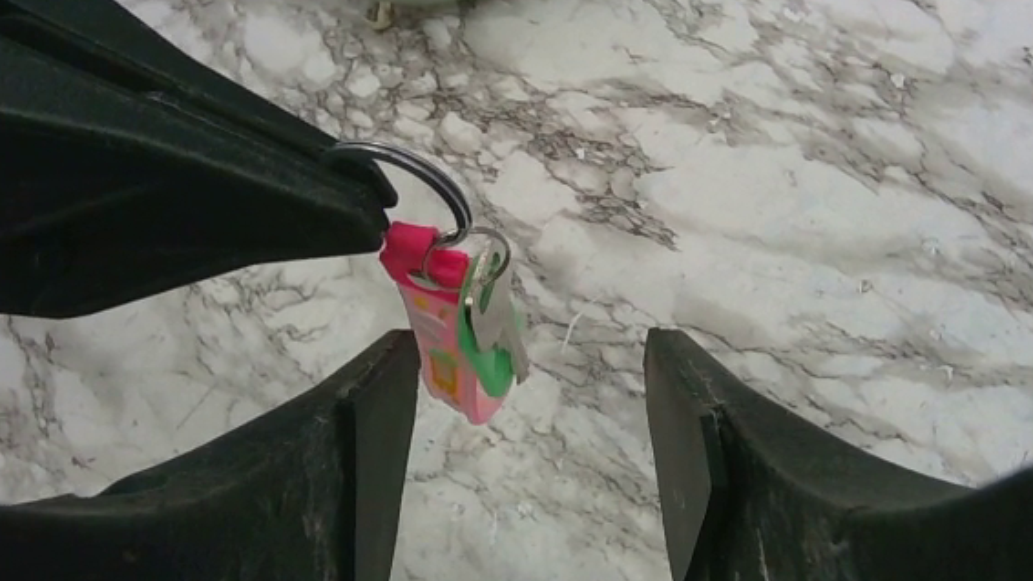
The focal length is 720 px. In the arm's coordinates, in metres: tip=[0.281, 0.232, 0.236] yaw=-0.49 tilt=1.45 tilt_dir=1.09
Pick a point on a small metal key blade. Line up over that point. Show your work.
Small metal key blade: at (490, 309)
Going straight down, the gripper lands at: (608, 546)
Gap right in the picture ≈ -0.009 m
Gap up in the picture ≈ 0.009 m
Picture right, in the arm's axes = (cos(yaw), sin(yaw)) = (cos(-0.49), sin(-0.49)) = (0.882, -0.471)
Picture up, in the arm's axes = (-sin(yaw), cos(yaw)) = (0.471, 0.882)
Move = gap right × picture right + gap up × picture up = -0.009 × (0.882, -0.471) + 0.009 × (0.471, 0.882) = (-0.004, 0.012) m
Target = tip + move = (0.281, 0.232) + (-0.004, 0.012) = (0.277, 0.244) m
Distance to move = √((-0.004)² + 0.012²) = 0.013 m
Lined up already (within 0.02 m)? 0.013 < 0.02, so yes
